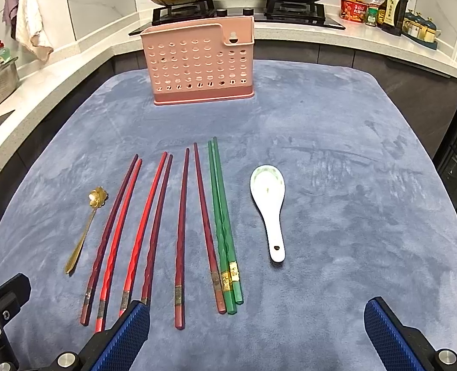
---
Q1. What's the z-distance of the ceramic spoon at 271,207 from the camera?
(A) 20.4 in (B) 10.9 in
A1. (B) 10.9 in

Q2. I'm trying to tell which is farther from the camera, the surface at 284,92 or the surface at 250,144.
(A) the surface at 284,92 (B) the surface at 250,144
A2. (A) the surface at 284,92

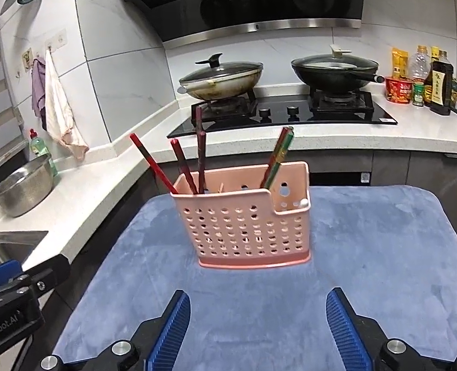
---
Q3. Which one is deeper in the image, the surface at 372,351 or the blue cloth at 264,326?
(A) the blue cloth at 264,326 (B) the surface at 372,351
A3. (A) the blue cloth at 264,326

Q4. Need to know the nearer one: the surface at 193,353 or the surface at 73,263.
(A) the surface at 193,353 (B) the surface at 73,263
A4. (A) the surface at 193,353

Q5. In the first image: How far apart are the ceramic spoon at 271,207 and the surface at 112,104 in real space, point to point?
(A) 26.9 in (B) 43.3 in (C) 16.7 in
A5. (C) 16.7 in

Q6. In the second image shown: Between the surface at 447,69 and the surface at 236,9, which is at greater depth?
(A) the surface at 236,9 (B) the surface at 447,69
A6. (A) the surface at 236,9

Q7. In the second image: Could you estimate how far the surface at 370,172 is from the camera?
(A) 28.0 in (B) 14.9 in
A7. (A) 28.0 in

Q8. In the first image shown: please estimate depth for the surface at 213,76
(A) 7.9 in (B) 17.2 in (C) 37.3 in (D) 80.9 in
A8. (B) 17.2 in

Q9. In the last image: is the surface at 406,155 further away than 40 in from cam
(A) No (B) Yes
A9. (A) No

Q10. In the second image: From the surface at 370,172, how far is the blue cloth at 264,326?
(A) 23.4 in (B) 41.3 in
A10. (A) 23.4 in

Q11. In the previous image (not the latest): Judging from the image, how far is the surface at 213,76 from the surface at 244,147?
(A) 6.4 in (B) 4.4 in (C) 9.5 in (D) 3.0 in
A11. (A) 6.4 in

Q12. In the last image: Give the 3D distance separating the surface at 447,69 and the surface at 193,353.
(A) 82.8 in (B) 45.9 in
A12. (B) 45.9 in

